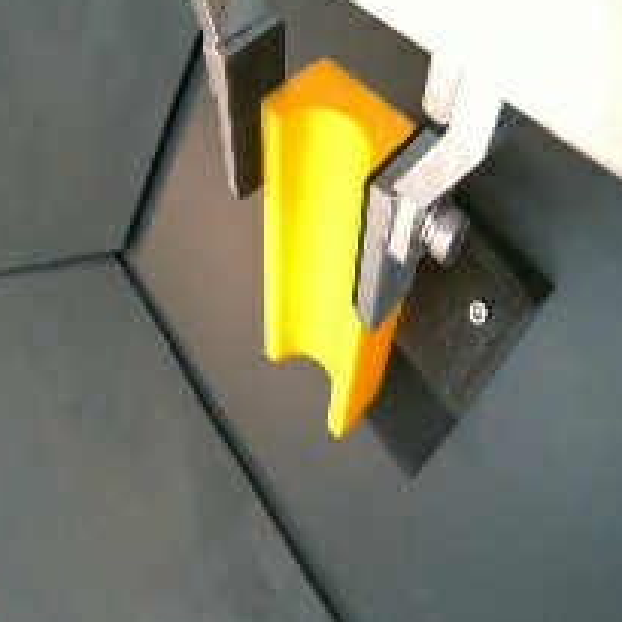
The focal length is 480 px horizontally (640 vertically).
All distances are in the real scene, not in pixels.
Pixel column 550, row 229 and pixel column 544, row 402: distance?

0.071 metres

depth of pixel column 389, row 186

0.104 metres

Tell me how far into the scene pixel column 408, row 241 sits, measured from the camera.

0.106 metres

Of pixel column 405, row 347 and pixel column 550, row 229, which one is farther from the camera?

pixel column 405, row 347

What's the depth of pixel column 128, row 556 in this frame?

0.352 metres

